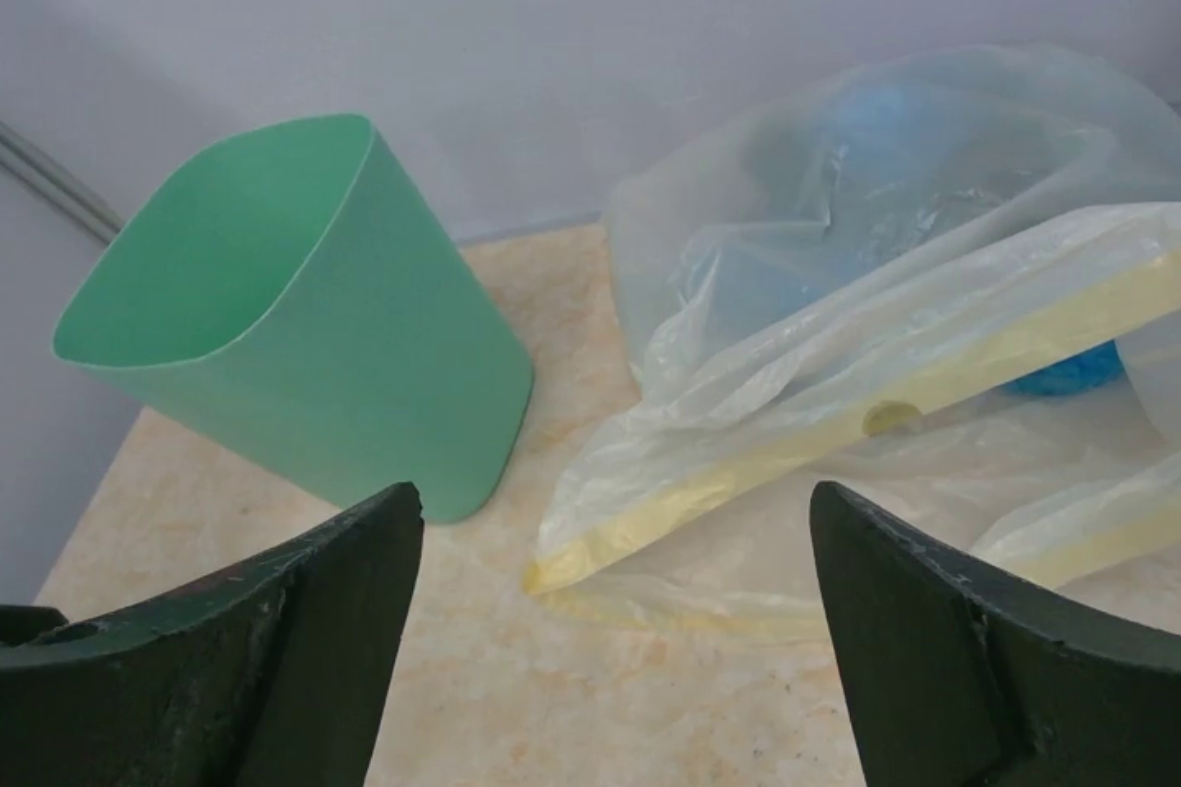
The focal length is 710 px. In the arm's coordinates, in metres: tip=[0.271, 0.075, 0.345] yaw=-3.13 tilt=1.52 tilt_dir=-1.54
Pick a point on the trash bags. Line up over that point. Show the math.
Trash bags: at (922, 328)
Where the gripper would land: (824, 768)
Offset right in the picture ~ 0.095 m
Offset up in the picture ~ 0.158 m
Picture right, in the arm's axes = (cos(yaw), sin(yaw)) = (cos(-3.13), sin(-3.13)) = (-1.000, -0.012)
Picture up, in the arm's axes = (-sin(yaw), cos(yaw)) = (0.012, -1.000)
Move = offset right * picture right + offset up * picture up = 0.095 * (-1.000, -0.012) + 0.158 * (0.012, -1.000) = (-0.093, -0.159) m
New position = tip + move = (0.271, 0.075) + (-0.093, -0.159) = (0.178, -0.084) m
Length of the move = sqrt((-0.093)**2 + (-0.159)**2) = 0.184 m
Lined up before moving (within 0.02 m)? 0.184 >= 0.02, so no
